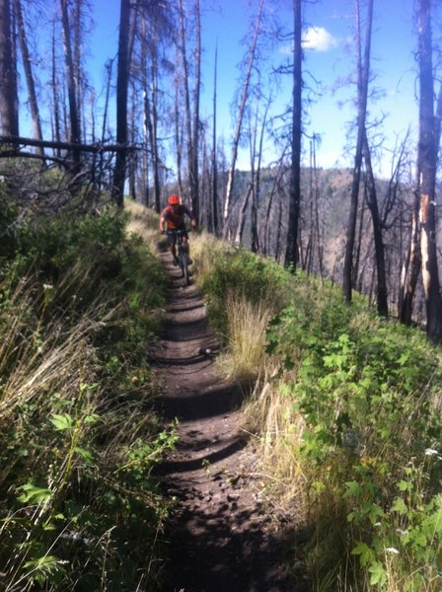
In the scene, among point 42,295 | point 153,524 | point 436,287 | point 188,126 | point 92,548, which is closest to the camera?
point 92,548

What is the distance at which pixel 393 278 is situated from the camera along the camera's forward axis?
5156cm

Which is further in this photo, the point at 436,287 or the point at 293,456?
the point at 436,287

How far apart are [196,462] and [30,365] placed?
66.5 inches

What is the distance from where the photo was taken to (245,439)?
3.79m

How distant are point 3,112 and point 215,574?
10.0m

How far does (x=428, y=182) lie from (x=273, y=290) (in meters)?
6.27

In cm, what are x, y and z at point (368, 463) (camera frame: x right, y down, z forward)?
(87, 98, 256)

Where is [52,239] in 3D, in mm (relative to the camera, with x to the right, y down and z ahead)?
(-2179, -735, 5648)

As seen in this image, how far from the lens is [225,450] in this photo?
12.2 ft

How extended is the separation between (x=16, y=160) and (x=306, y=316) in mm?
6729

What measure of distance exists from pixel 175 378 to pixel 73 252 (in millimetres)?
2109

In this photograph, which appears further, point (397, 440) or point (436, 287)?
point (436, 287)

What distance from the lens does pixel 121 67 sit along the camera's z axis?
1089 centimetres

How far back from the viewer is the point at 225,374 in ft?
16.7

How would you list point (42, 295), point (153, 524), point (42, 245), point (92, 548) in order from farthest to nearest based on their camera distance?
point (42, 245) → point (42, 295) → point (153, 524) → point (92, 548)

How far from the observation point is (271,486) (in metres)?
3.04

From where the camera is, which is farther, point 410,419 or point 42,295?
point 42,295

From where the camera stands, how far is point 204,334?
662 centimetres

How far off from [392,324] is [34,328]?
10.1 m

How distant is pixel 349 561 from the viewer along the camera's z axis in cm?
220

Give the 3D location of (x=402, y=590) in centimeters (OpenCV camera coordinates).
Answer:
(78, 128, 189)

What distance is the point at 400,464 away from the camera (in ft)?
8.57
